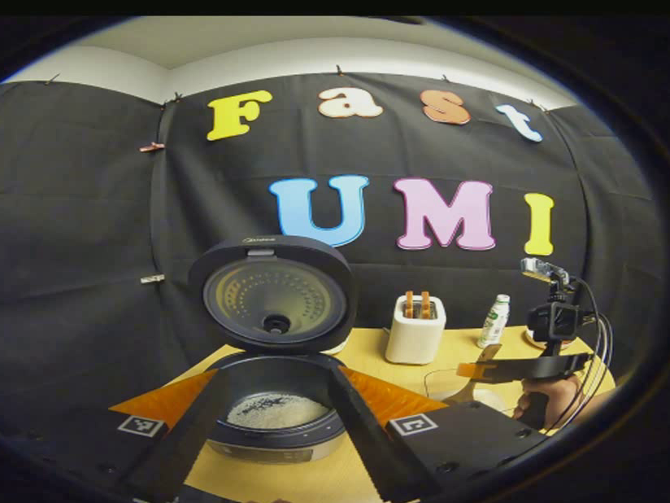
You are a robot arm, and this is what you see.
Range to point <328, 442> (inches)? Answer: 9.2 in
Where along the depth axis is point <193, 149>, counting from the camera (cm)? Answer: 86.6 cm
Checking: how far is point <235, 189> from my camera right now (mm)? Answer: 884 mm
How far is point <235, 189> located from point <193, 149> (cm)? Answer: 29.0 cm
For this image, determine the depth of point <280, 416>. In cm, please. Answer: 33.9 cm
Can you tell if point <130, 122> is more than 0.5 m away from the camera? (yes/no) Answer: Yes
